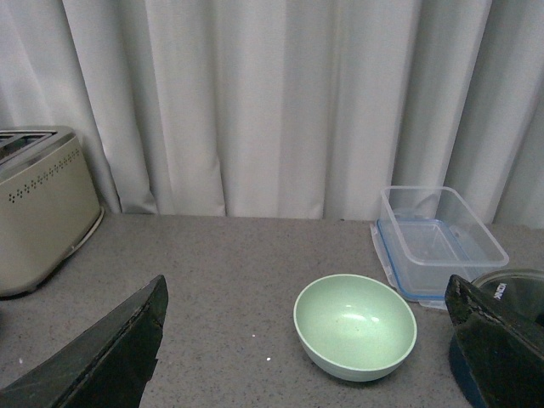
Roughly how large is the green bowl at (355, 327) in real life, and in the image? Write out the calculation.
Real size ~ 13.4 cm
Edge pixels: (310, 283), (395, 368)
Apparent size = sqrt((395 - 310)**2 + (368 - 283)**2) = 120 px
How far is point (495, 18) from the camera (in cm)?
49.6
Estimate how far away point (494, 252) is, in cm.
46.8
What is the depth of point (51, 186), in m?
0.527
